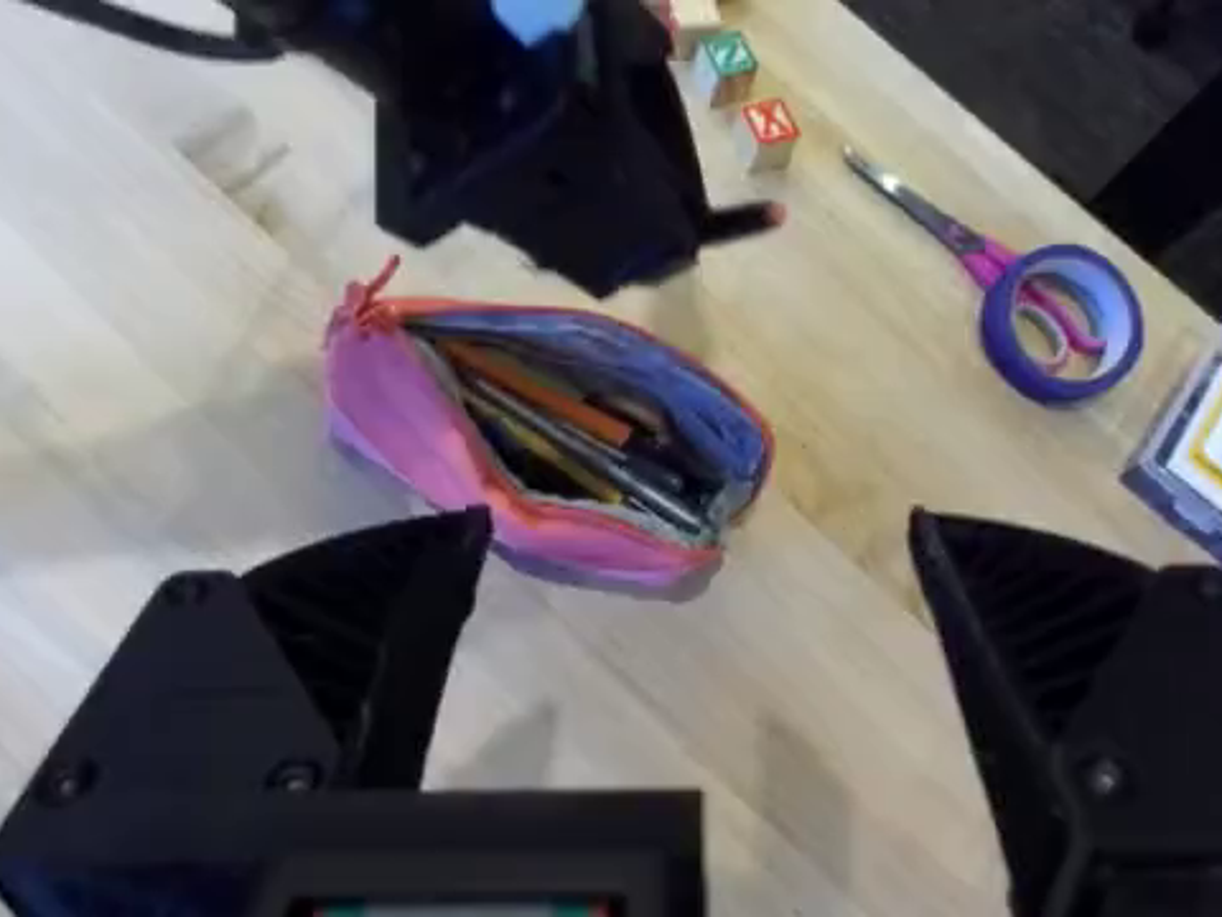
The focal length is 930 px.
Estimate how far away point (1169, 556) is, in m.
0.564
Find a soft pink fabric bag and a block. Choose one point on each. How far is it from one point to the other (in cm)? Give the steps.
Soft pink fabric bag: pixel (400, 419), depth: about 44.2 cm
Block: pixel (726, 64), depth: about 58.1 cm
Offset across the image: about 27.6 cm
Depth offset = 58.1 - 44.2 = 13.9 cm
Distance = sqrt(offset across the image^2 + depth offset^2) = sqrt(27.6^2 + 13.9^2) = 30.9 cm
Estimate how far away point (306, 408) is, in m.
0.485
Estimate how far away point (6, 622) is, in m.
0.424
